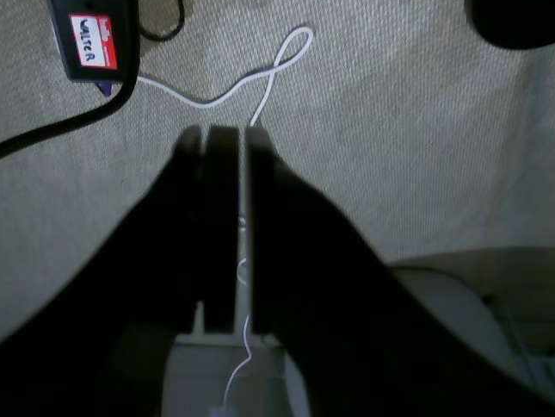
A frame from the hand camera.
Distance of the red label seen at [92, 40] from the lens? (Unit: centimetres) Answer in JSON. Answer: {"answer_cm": 63.8}
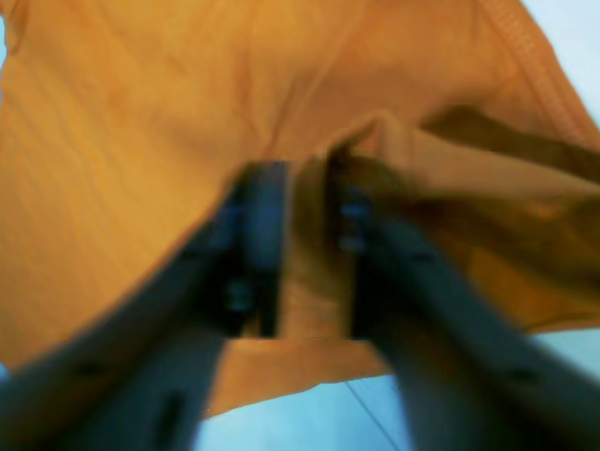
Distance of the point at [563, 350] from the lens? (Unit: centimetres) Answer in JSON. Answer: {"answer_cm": 13.3}
